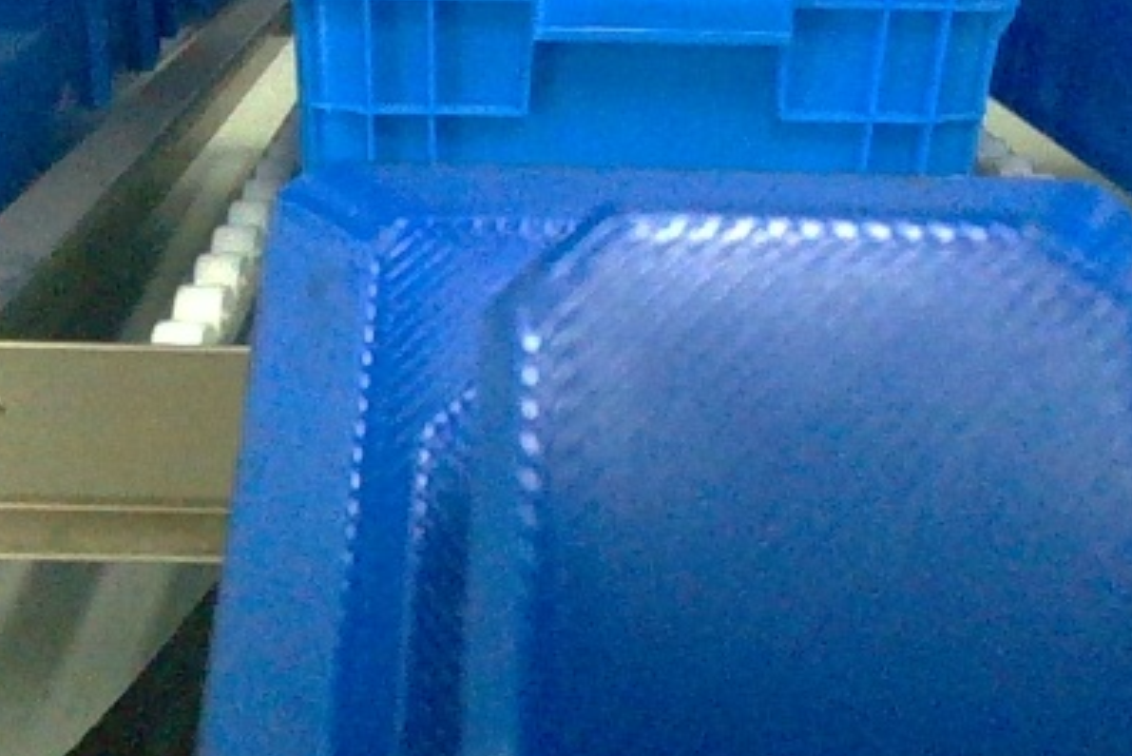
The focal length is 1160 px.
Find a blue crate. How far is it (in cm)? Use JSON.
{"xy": [497, 7], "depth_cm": 46.6}
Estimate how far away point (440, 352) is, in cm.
8.1
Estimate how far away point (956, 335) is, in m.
0.079
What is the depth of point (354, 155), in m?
0.494
